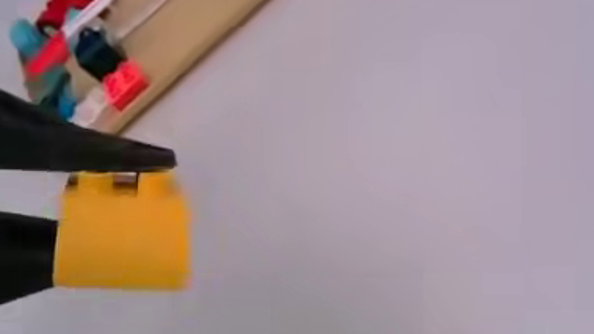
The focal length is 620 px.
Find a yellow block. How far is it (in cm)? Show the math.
Location: (123, 226)
Edge pixels: (58, 231), (187, 231)
Size in pixels = 187 − 58 = 129 px
Real size ≈ 3.0 cm
Depth = focal length × real size ÷ size in pixels = 620 × 3.0 ÷ 129 = 14.4 cm
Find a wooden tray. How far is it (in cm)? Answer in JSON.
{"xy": [210, 5], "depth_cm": 51.2}
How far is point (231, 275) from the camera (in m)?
0.354
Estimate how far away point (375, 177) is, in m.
0.333
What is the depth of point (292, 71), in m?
0.416
